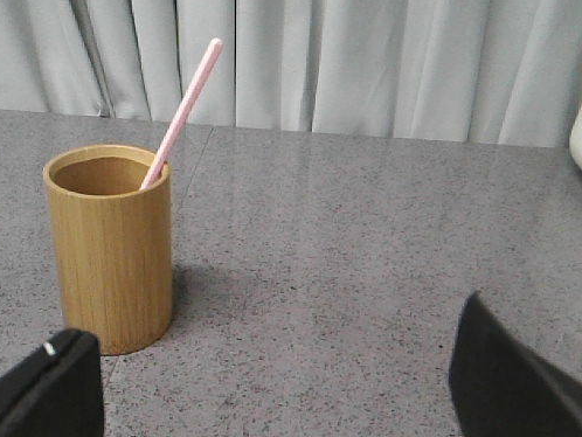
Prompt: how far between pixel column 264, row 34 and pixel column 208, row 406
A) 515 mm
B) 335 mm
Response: A

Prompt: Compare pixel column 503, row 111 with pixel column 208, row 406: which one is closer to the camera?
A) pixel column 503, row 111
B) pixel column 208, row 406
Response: B

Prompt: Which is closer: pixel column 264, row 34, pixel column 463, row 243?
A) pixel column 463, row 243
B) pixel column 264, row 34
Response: A

